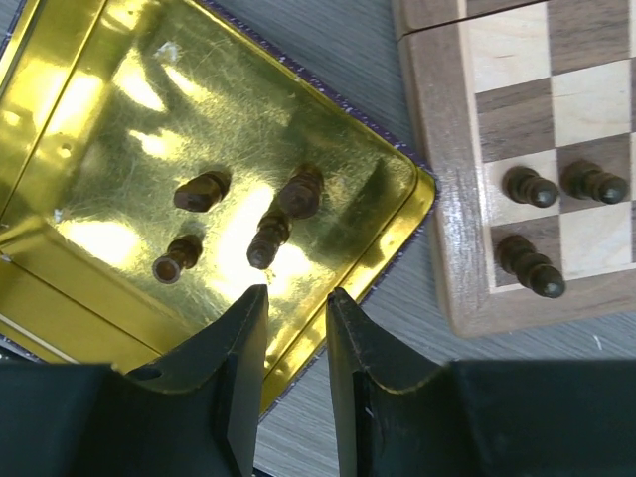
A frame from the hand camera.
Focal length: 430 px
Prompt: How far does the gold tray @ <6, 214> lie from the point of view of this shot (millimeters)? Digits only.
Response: 220

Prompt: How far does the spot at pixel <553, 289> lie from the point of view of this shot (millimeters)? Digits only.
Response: 160

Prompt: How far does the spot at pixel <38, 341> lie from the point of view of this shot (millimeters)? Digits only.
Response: 194

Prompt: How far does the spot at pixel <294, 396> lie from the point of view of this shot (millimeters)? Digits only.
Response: 252

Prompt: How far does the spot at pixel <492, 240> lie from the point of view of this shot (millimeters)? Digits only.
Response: 199

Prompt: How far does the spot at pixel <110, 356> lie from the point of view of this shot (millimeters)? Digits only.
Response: 215

